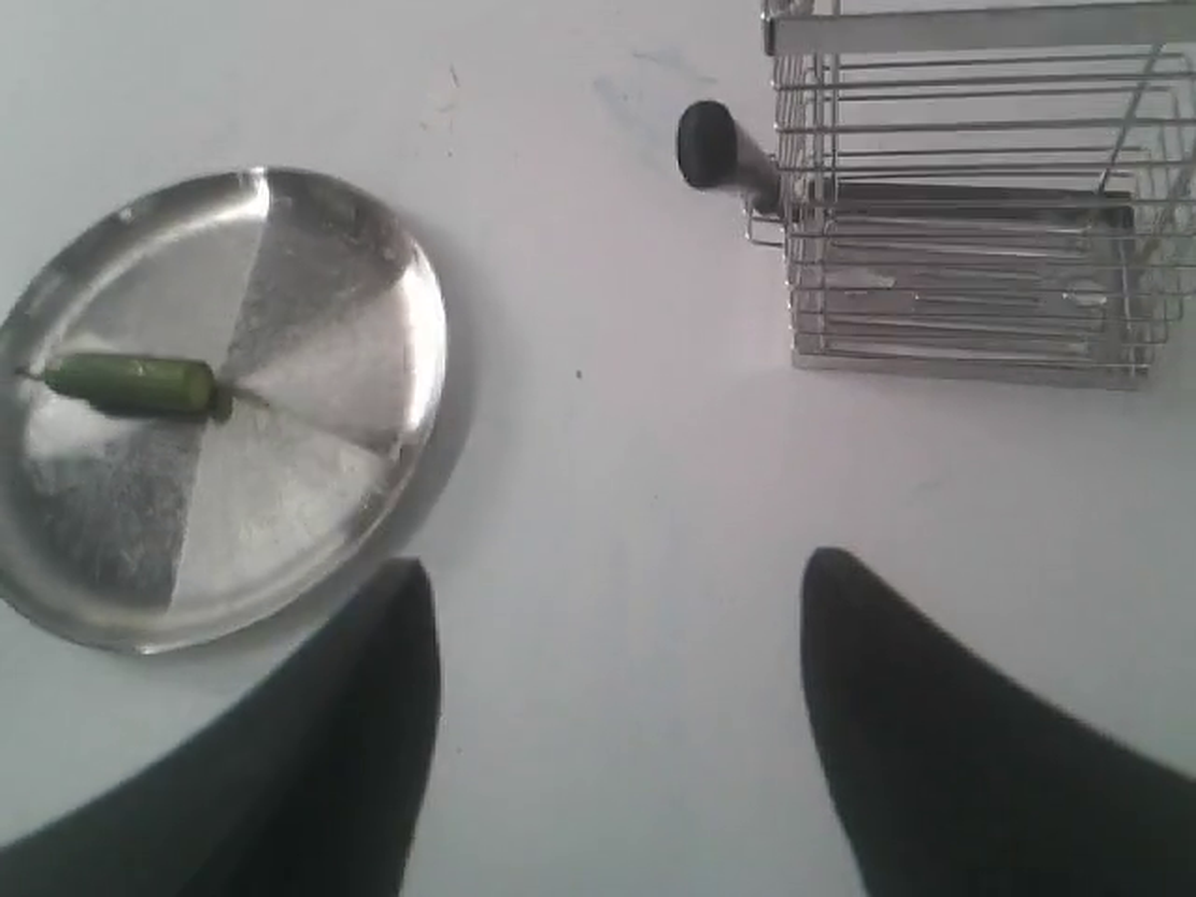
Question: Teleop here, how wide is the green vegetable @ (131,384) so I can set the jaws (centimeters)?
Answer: approx. 3.1 centimeters

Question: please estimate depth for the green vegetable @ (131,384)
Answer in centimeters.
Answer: approx. 47.3 centimeters

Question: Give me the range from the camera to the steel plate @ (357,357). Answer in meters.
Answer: approx. 0.474 meters

